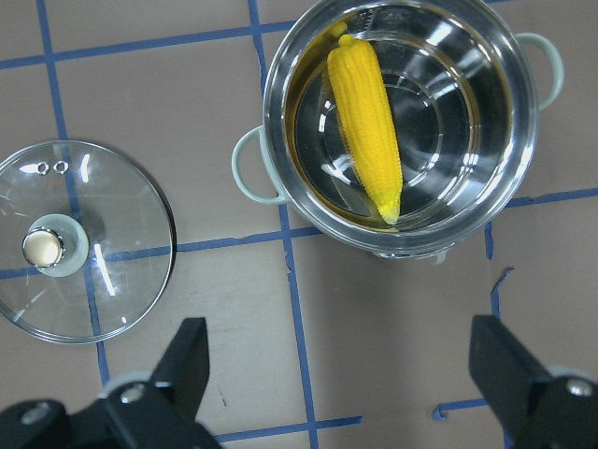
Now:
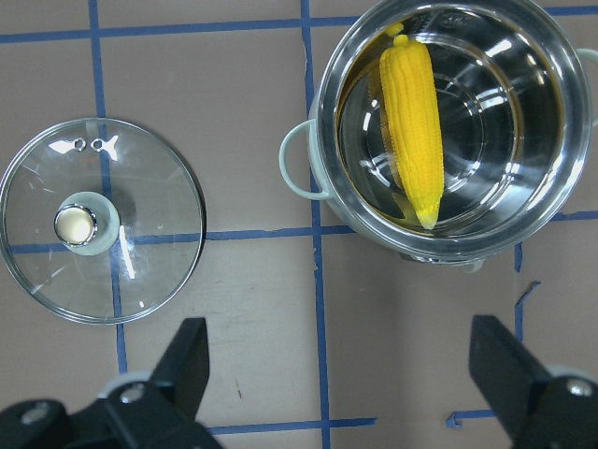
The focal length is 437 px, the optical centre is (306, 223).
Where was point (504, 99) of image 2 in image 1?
[455, 88]
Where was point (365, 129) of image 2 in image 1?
[322, 131]
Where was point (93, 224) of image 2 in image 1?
[61, 246]
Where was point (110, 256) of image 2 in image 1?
[82, 276]
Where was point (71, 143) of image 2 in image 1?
[35, 168]
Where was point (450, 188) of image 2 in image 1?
[411, 182]
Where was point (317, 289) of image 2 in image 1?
[291, 292]
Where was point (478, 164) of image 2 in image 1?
[437, 156]
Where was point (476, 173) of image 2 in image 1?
[436, 165]
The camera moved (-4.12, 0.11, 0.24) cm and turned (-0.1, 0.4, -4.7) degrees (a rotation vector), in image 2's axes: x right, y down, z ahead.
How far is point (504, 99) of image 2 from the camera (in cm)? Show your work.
Same point in image 1: (455, 88)
Lens distortion: small
Without the rotation = (455, 88) rotated by (0.1, -0.4, 4.7) degrees = (462, 100)
Disparity in x = 462 - 504 = -42 px
Pixels from centre = 462 - 306 = 156 px
Depth = (focal length * move right - pixels from centre * move ahead) / disparity = (437 * (-4.12) - 156 * 0.24) / (-42) = (-1800.44 - 37.44) / (-42) = -1837.88 / (-42) = 43.8 cm
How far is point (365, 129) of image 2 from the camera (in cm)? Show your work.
Same point in image 1: (322, 131)
Lens distortion: small
Without the rotation = (322, 131) rotated by (0.1, -0.4, 4.7) degrees = (326, 132)
Disparity in x = 326 - 365 = -39 px
Pixels from centre = 326 - 306 = 20 px
Depth = (focal length * move right - pixels from centre * move ahead) / disparity = (437 * (-4.12) - 20 * 0.24) / (-39) = (-1800.44 - 4.8) / (-39) = -1805.24 / (-39) = 46.3 cm
